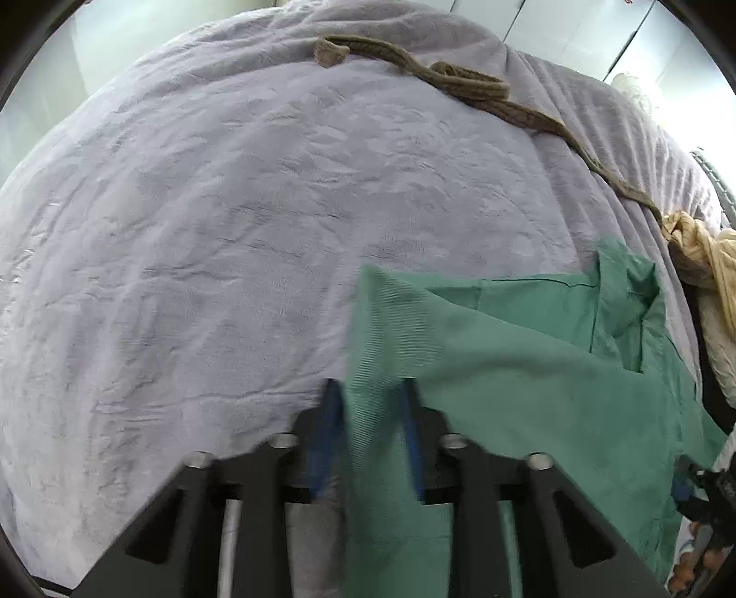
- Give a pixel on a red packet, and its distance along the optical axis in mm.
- I can't tell, because I don't see any red packet.
- Does the lilac bed cover seen at <207, 230> sit beyond the 200 millimetres mark from the camera? True or false?
- False
- When you look at this photo, can you tell me which of the two, the point at <448, 226> or the point at <228, 323>, is positioned farther away from the camera that took it?
- The point at <448, 226>
- The long brown strap seen at <460, 83> or the point at <540, 276>: which one is farther away from the camera?
- The long brown strap seen at <460, 83>
